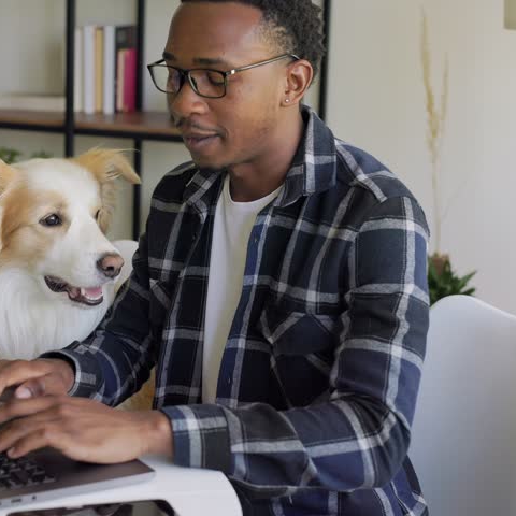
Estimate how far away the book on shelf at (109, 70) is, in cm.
300.8
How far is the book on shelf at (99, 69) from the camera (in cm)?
300.7
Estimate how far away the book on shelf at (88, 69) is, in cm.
299.6
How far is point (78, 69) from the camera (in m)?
3.010
